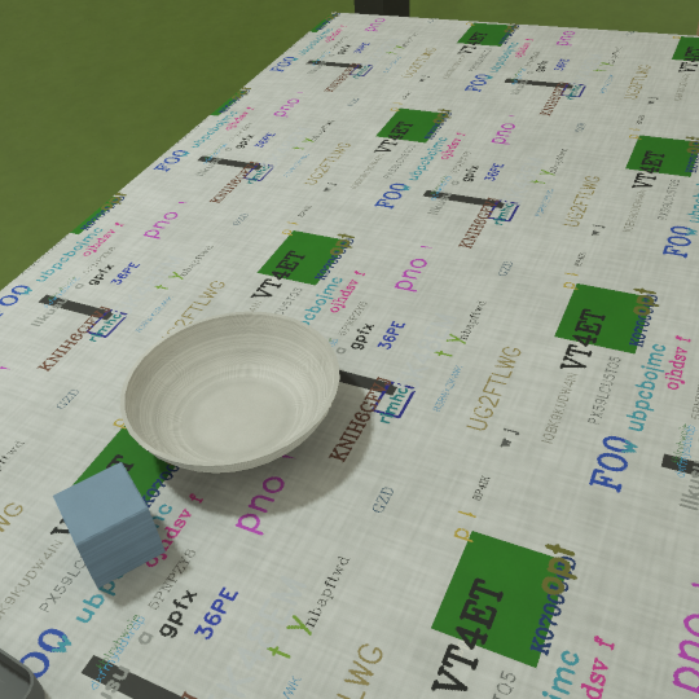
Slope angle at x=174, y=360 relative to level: 55 deg
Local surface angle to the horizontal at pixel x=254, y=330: 59 deg
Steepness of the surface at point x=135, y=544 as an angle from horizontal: 90 deg
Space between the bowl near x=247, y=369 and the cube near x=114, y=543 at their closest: 0.017 meters
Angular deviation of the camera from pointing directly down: 49 deg
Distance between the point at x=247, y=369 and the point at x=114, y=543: 0.171 meters
